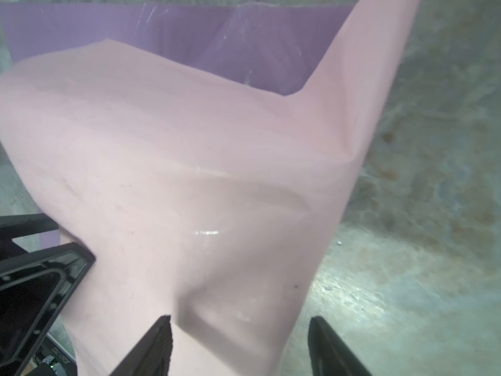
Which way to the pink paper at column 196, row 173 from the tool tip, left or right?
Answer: left
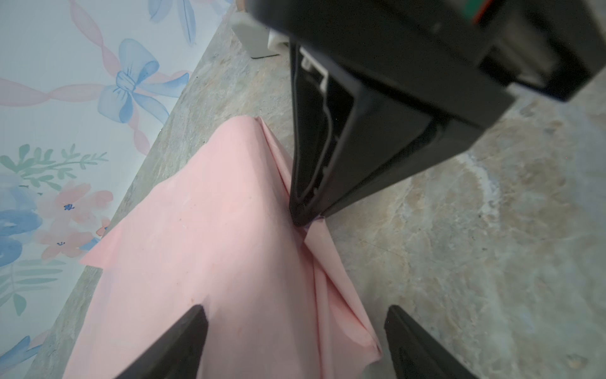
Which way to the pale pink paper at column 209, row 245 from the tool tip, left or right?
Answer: left
